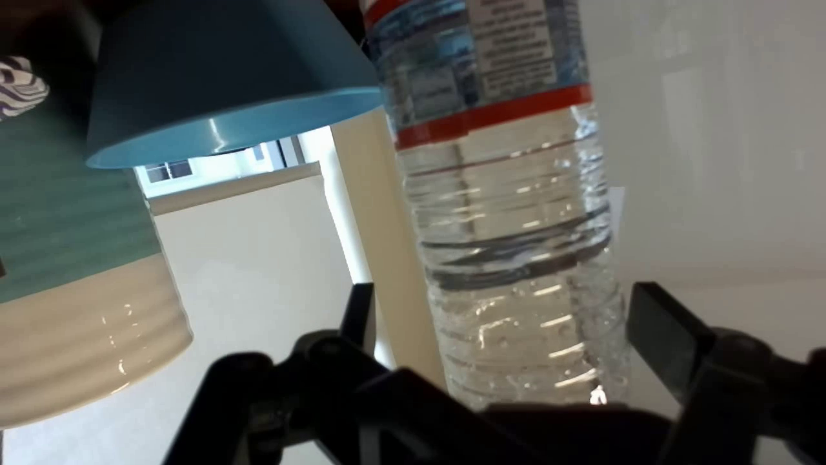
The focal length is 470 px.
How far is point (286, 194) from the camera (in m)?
1.19
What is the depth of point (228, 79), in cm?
21.0
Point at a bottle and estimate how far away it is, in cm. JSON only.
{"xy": [480, 63], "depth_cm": 11.7}
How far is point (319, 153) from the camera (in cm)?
125.6
